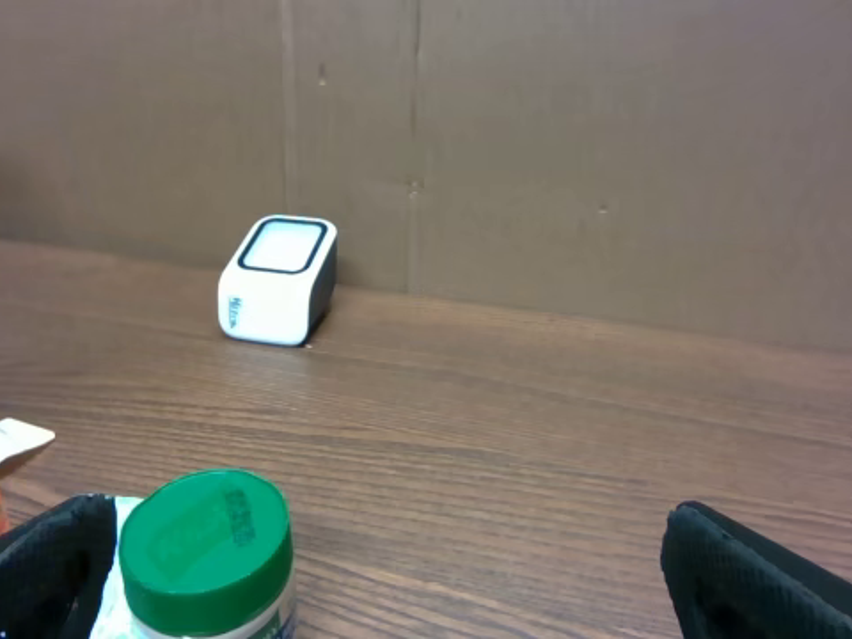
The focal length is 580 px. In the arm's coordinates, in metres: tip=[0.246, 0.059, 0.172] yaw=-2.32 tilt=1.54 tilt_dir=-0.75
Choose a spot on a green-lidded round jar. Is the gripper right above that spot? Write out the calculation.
Green-lidded round jar: at (205, 538)
Going straight down, the gripper lands: below the picture
Gap right in the picture ≈ -0.070 m
Gap up in the picture ≈ 0.092 m
Picture right, in the arm's axes = (cos(yaw), sin(yaw)) = (cos(-2.32), sin(-2.32)) = (-0.681, -0.732)
Picture up, in the arm's axes = (-sin(yaw), cos(yaw)) = (0.732, -0.681)
Move = gap right × picture right + gap up × picture up = -0.070 × (-0.681, -0.732) + 0.092 × (0.732, -0.681) = (0.115, -0.011) m
New position = tip + move = (0.246, 0.059) + (0.115, -0.011) = (0.361, 0.048) m
Distance to move = √(0.115² + (-0.011)²) = 0.116 m
Lined up (within 0.02 m)? 0.116 ≥ 0.02, so no
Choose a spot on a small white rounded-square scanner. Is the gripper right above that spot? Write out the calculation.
Small white rounded-square scanner: at (279, 276)
Going straight down, the gripper lands: below the picture
Gap right in the picture ≈ -0.100 m
Gap up in the picture ≈ 0.417 m
Picture right, in the arm's axes = (cos(yaw), sin(yaw)) = (cos(-2.32), sin(-2.32)) = (-0.681, -0.732)
Picture up, in the arm's axes = (-sin(yaw), cos(yaw)) = (0.732, -0.681)
Move = gap right × picture right + gap up × picture up = -0.100 × (-0.681, -0.732) + 0.417 × (0.732, -0.681) = (0.373, -0.211) m
New position = tip + move = (0.246, 0.059) + (0.373, -0.211) = (0.619, -0.152) m
Distance to move = √(0.373² + (-0.211)²) = 0.429 m
Lined up (within 0.02 m)? 0.429 ≥ 0.02, so no
